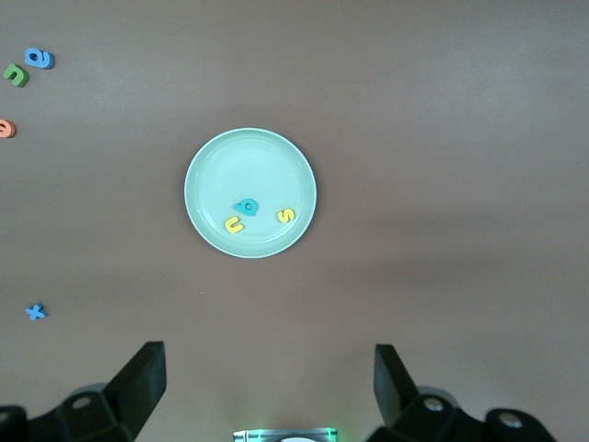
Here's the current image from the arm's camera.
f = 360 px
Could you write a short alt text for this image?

Small colourful letters on and around a plate, seen from above a black gripper.

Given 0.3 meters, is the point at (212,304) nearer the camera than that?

no

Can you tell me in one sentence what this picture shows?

A robot's or hand-held gripper's black fingers are in view over a plain grey-brown surface with a round plate and several small colourful letter-like pieces on it.

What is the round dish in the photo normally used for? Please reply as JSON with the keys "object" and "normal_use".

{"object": "plate", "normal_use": "holding or serving food"}

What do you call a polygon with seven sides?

A heptagon

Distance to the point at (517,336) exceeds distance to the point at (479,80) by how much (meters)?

0.106 meters, approximately.

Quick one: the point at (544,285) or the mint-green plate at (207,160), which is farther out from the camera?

Probably the point at (544,285).

